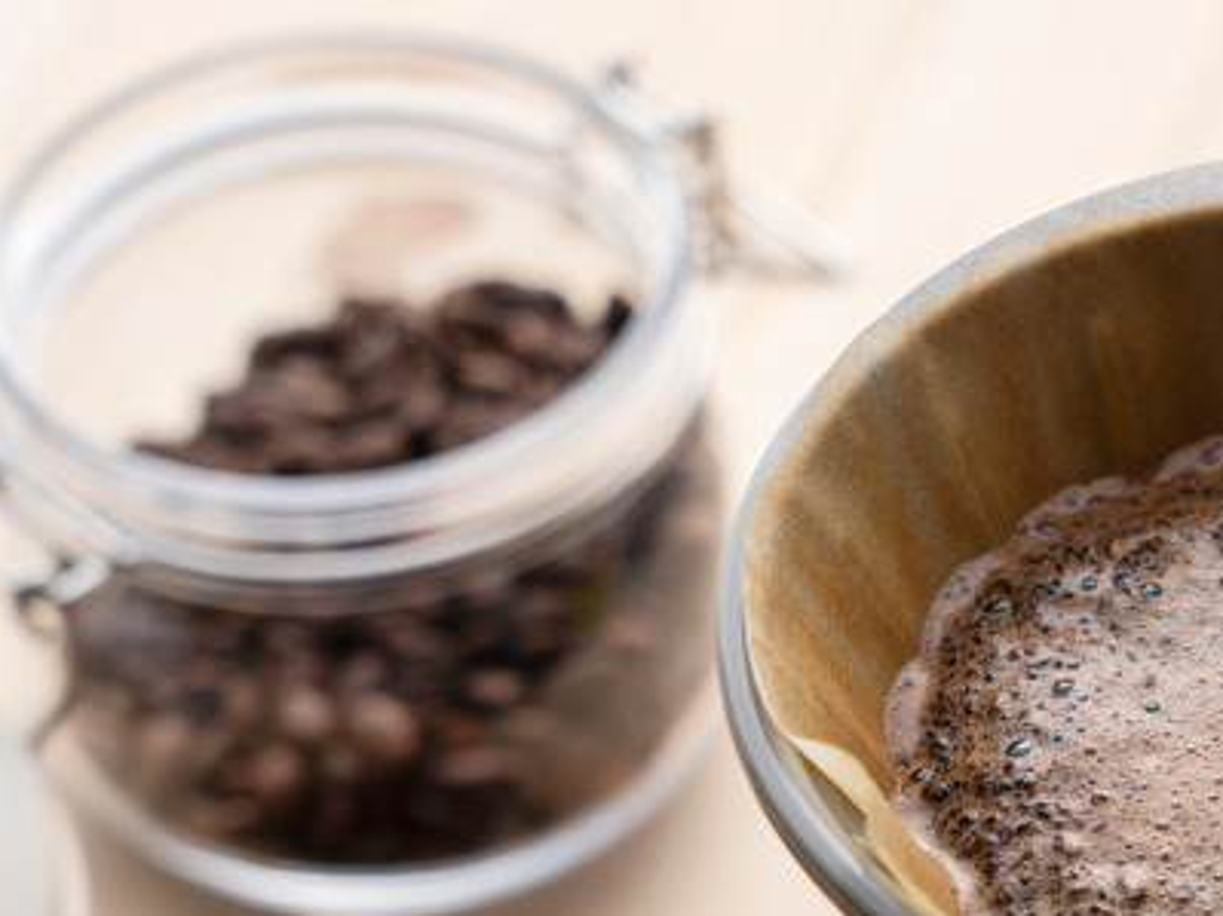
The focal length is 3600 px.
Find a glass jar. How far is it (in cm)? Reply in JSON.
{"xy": [357, 583], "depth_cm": 46.5}
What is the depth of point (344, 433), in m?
0.487
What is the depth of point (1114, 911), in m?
0.315
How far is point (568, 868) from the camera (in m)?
0.487
